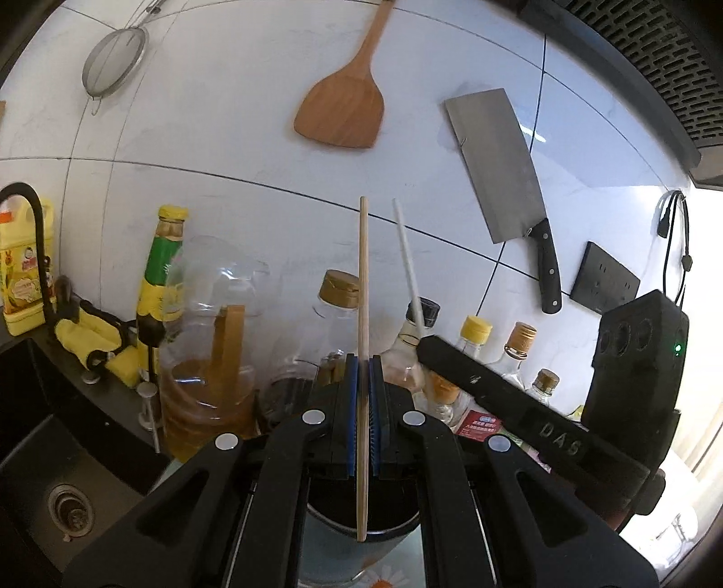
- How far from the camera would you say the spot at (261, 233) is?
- approx. 12.1in
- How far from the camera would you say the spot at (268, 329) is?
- approx. 13.3in
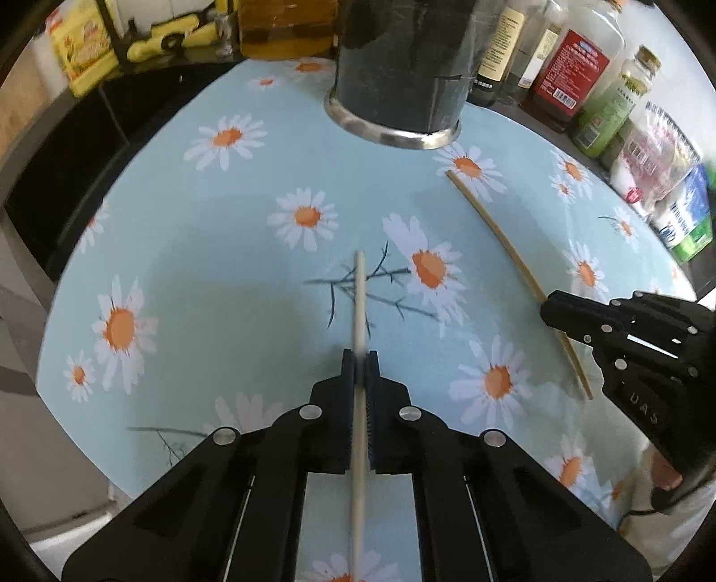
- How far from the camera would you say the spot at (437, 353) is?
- approx. 5.3in
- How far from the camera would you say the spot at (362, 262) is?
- approx. 5.8in
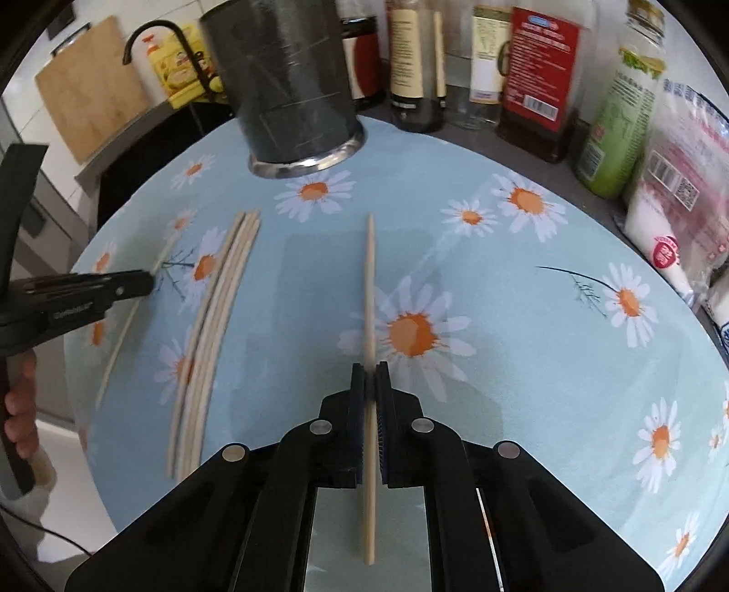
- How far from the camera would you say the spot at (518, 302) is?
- approx. 5.5in
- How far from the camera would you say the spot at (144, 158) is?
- approx. 19.2in
